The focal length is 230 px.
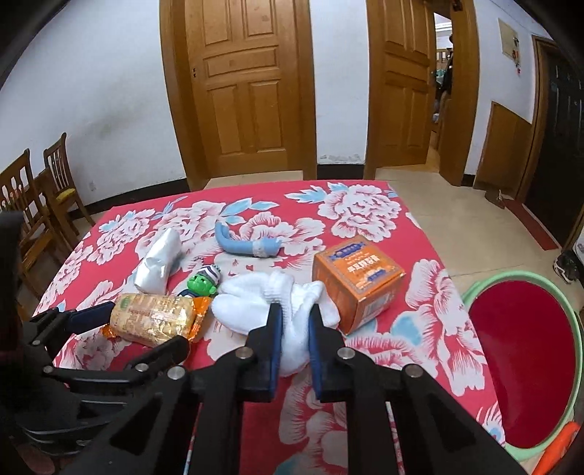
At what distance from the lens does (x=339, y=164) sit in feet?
4.82

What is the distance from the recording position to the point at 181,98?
1110 millimetres

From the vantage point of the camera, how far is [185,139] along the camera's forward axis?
1.29 metres

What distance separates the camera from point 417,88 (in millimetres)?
1290

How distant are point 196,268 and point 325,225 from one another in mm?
144

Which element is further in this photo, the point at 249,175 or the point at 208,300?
the point at 249,175

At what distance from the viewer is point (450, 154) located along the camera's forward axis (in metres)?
1.48

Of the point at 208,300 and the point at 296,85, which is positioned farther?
the point at 296,85

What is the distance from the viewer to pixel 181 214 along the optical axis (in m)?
0.29

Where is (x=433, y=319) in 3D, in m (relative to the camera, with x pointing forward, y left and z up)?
(0.149, -0.113, -0.053)

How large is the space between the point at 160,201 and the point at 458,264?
1.21m

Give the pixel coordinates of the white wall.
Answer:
[91,91]

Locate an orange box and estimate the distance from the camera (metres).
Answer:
(360, 278), 0.130 metres

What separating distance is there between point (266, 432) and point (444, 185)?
2.05 meters

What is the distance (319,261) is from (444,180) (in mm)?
2090

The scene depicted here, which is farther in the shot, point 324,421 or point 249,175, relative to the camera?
point 249,175

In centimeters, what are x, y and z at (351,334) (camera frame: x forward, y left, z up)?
(14.9, -4.2, -5.7)

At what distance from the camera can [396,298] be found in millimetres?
169

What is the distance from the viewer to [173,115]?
115.7cm
